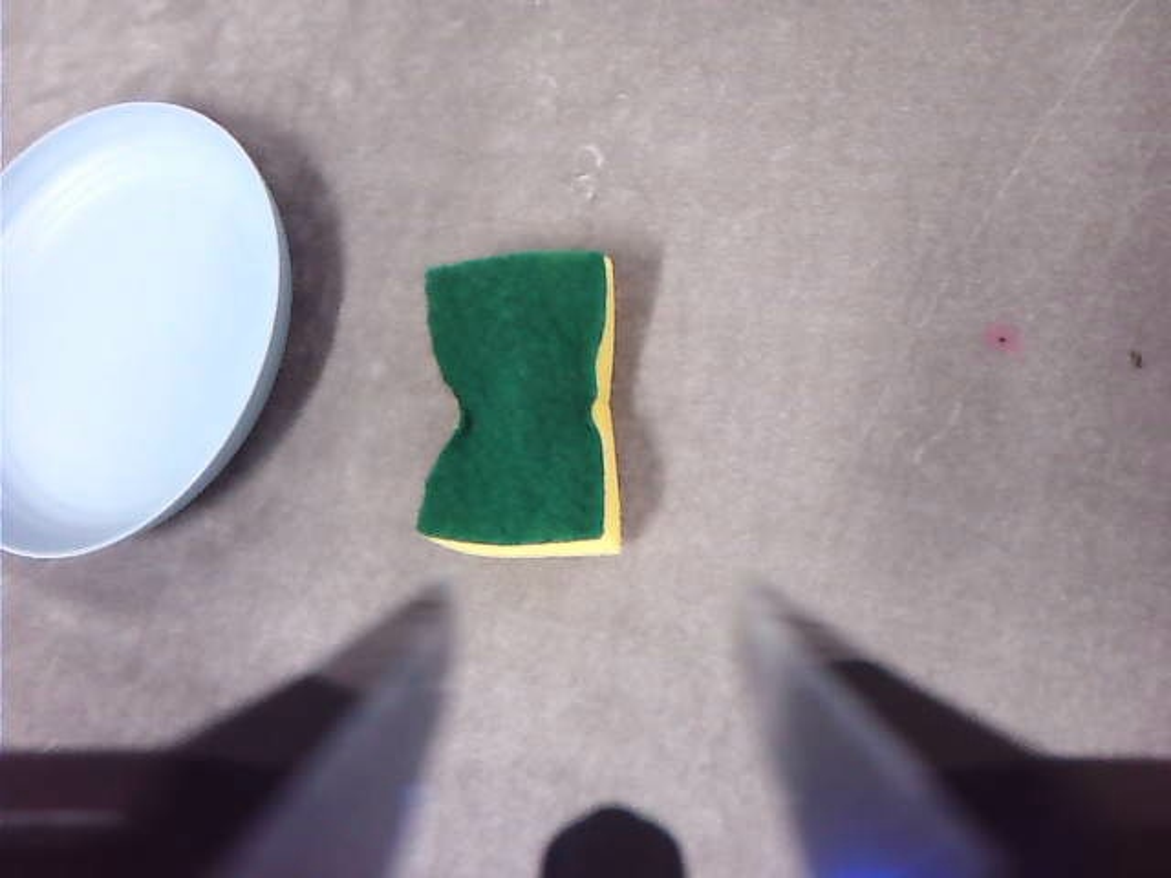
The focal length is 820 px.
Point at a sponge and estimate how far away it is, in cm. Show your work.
Position in the image: (522, 405)
Endpoints: (519, 253), (519, 556)
Apparent size = 556 − 253 = 303 px
Physical size ≈ 10.2 cm
Depth = focal length × physical size / apparent size = 820 × 10.2 / 303 = 27.6 cm
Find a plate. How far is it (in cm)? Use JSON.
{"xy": [128, 321], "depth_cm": 37.3}
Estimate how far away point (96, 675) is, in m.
0.349
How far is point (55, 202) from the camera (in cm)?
39.9
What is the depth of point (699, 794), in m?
0.266
